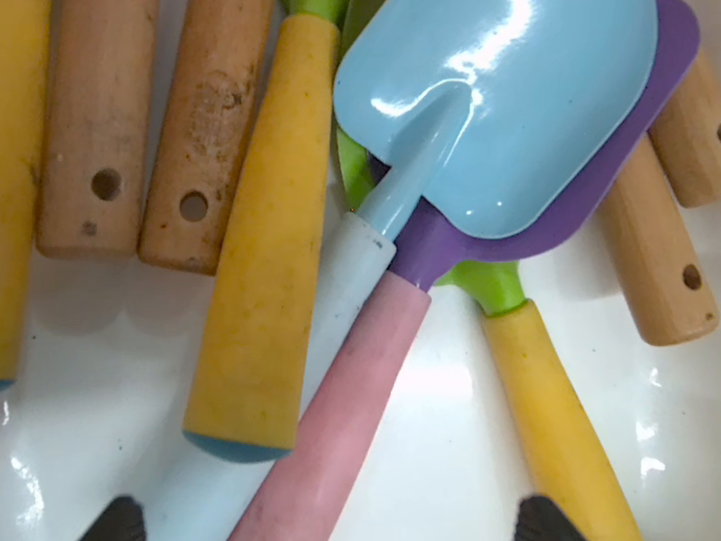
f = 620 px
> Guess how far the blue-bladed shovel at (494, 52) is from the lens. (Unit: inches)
6.1 inches
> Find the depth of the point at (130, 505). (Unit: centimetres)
9.4 centimetres
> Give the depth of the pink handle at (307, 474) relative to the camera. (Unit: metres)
0.166 metres
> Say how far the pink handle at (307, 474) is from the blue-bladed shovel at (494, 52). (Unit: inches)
4.4 inches
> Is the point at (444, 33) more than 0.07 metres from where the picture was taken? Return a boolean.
true
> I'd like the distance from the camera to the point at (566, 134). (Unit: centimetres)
16.4 centimetres
